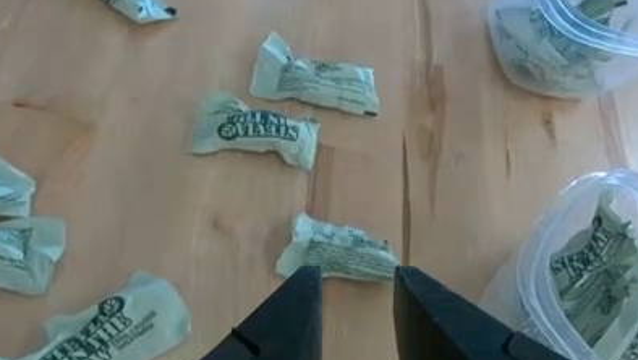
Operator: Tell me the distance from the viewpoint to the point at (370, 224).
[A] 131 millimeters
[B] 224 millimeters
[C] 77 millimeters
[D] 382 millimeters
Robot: [B] 224 millimeters
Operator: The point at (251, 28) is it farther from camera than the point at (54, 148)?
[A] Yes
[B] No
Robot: [A] Yes
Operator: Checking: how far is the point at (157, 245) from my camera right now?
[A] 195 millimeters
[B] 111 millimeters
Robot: [A] 195 millimeters
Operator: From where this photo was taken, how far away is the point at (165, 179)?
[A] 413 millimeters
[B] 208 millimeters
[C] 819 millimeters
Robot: [B] 208 millimeters
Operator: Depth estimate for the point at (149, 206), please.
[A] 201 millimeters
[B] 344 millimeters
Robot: [A] 201 millimeters
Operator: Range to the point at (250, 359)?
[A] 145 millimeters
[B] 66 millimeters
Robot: [B] 66 millimeters
